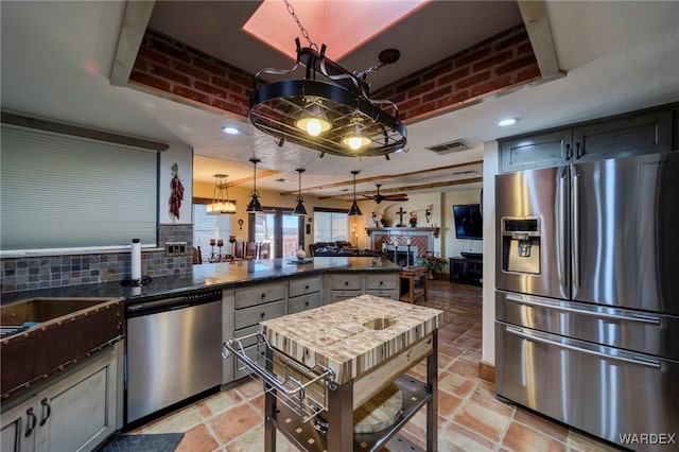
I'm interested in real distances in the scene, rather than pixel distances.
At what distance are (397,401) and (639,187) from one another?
194 cm

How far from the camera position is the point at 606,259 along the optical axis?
1.78m

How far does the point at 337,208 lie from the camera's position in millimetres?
9953

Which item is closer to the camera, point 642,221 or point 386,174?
point 642,221

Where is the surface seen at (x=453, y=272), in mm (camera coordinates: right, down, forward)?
(3004, 1216, 7152)

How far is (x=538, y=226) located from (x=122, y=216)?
11.4 ft

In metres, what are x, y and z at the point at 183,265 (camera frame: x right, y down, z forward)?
(-1.59, 0.40, 2.75)

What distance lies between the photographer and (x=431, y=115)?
1896 mm

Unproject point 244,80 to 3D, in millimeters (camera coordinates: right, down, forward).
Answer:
(-675, -1037, 1930)

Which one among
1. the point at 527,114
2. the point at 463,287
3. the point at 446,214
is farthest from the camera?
the point at 446,214

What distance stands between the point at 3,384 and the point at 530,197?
3.16 metres

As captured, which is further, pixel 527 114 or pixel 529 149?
pixel 529 149

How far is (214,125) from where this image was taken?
6.98 ft

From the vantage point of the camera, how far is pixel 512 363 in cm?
216

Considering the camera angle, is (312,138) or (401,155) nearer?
(312,138)

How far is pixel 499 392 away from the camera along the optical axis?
2.24 meters

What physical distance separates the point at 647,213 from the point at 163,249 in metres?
3.71

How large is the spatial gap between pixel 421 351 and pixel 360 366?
591 millimetres

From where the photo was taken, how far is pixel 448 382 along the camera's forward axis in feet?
8.19

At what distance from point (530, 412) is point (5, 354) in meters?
3.18

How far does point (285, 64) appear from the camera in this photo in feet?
5.81

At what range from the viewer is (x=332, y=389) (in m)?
1.01

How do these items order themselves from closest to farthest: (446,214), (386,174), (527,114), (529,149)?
(527,114)
(529,149)
(386,174)
(446,214)
